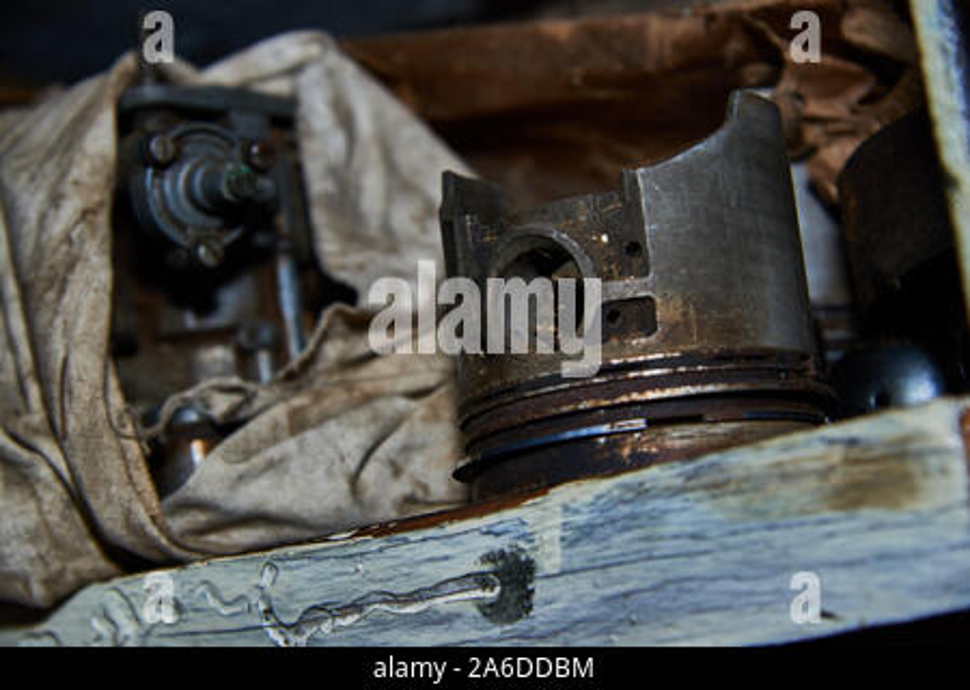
Checking: how far is the old piston from my camera right now?
A) 41.2 centimeters
B) 24.1 centimeters
A
Give me the depth of the engine component near (208, 251).
A) 91.1 centimeters
B) 52.9 centimeters
B
Give me the range from the camera to pixel (341, 255).
A) 54.9 centimeters
B) 84.2 centimeters
A
Guess how far pixel (688, 266) is from the lens.
A) 41.2 centimeters
B) 68.9 centimeters
A
Need depth of pixel (259, 512) from the camera.
A) 74.1 centimeters
B) 48.9 centimeters
B
